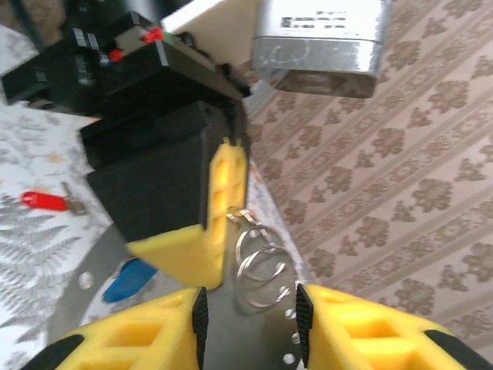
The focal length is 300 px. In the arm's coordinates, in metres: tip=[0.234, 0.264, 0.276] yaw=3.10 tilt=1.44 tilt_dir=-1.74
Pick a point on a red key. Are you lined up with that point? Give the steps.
Red key: pixel (33, 200)
Spot straight below the gripper: below the image
Offset right in the image ≈ -0.097 m
Offset up in the image ≈ 0.210 m
Image right, in the arm's axes = (cos(yaw), sin(yaw)) = (cos(3.10), sin(3.10)) = (-0.999, 0.042)
Image up, in the arm's axes = (-sin(yaw), cos(yaw)) = (-0.042, -0.999)
Move = offset right × image right + offset up × image up = -0.097 × (-0.999, 0.042) + 0.210 × (-0.042, -0.999) = (0.088, -0.214) m
New position = tip + move = (0.234, 0.264) + (0.088, -0.214) = (0.322, 0.050) m
Distance to move = √(0.088² + (-0.214)²) = 0.231 m
Lined up (within 0.02 m)? 0.231 ≥ 0.02, so no
